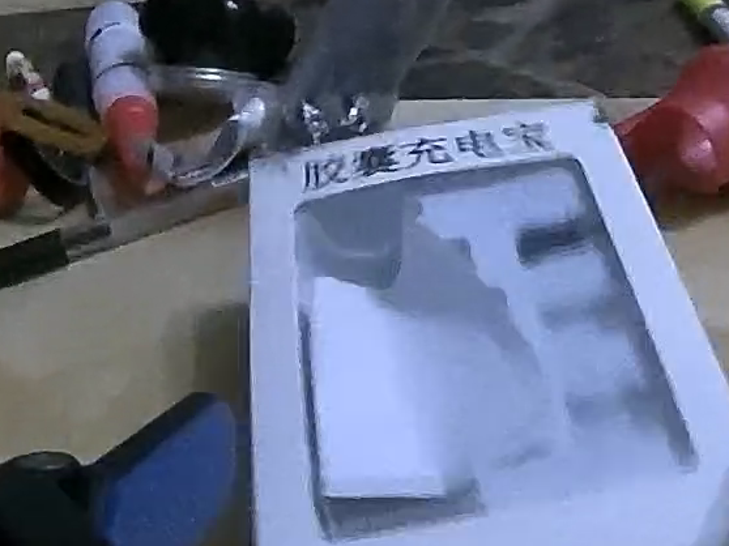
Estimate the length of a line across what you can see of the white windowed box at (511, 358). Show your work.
Physical size ≈ 7.9 cm
Opposite edges: (249, 404), (703, 325)
Size in the image = √((703 − 249)² + (404 − 325)²) = 461 px
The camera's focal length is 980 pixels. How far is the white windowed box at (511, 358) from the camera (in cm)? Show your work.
Distance = focal length × physical size / size in the image = 980 × 7.9 / 461 = 16.8 cm
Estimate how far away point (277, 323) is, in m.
0.174
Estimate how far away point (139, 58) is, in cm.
34.2
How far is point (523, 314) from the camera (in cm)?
17.6
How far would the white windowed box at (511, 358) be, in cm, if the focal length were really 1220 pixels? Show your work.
Distance = focal length × physical size / size in the image = 1220 × 7.9 / 461 = 20.9 cm
